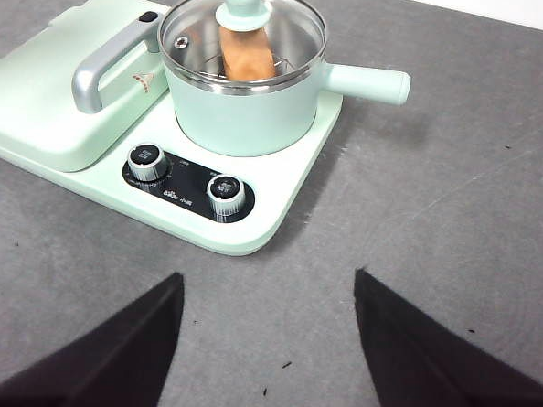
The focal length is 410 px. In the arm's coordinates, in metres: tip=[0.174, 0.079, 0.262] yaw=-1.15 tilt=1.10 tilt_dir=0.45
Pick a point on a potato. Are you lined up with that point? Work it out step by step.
Potato: pixel (247, 55)
Going straight down, the gripper lands: below the image
Offset right in the image: about -0.026 m
Offset up in the image: about 0.284 m
Image right, in the arm's axes = (cos(yaw), sin(yaw)) = (cos(-1.15), sin(-1.15)) = (0.408, -0.913)
Image up, in the arm's axes = (-sin(yaw), cos(yaw)) = (0.913, 0.408)
Move = offset right * image right + offset up * image up = -0.026 * (0.408, -0.913) + 0.284 * (0.913, 0.408) = (0.249, 0.140) m
Target = tip + move = (0.174, 0.079) + (0.249, 0.140) = (0.423, 0.219) m
Length of the move = sqrt(0.249^2 + 0.140^2) = 0.286 m
Lined up (within 0.02 m)? 0.286 >= 0.02, so no
